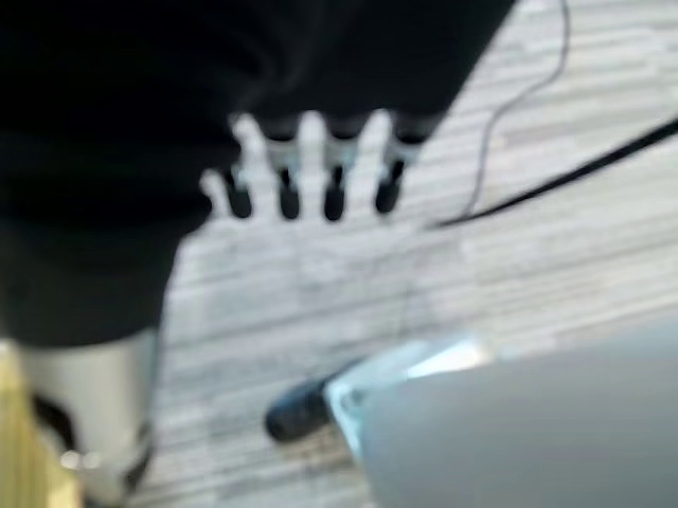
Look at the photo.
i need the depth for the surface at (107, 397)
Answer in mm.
94
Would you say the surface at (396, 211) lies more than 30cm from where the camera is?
yes
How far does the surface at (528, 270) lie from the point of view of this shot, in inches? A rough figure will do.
23
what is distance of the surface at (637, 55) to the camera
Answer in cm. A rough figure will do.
73
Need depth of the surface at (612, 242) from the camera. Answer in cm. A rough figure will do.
60
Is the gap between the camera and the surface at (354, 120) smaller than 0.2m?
yes
